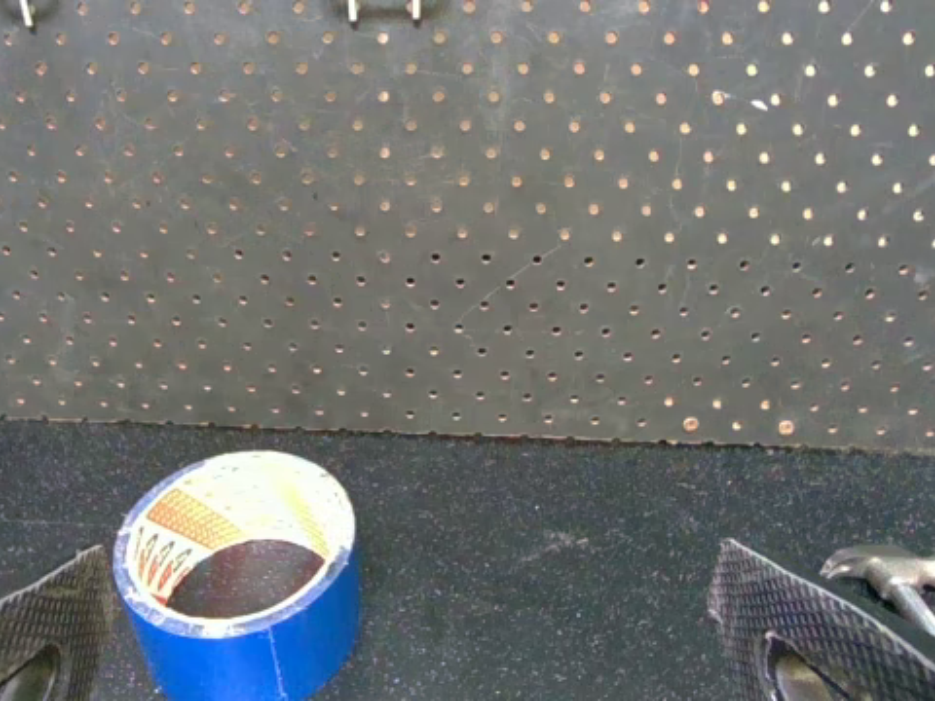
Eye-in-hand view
Input: If the image were rotated 180 degrees, which side would the tape roll @ x=236, y=563 be on, right or left?
[A] right [B] left
Output: [A]
Input: Suppose the robot spins its wrist half a turn around the camera's viewing axis. Would the hammer @ x=895, y=571 then appear right or left of the tape roll @ x=236, y=563?
[A] left [B] right
Output: [A]
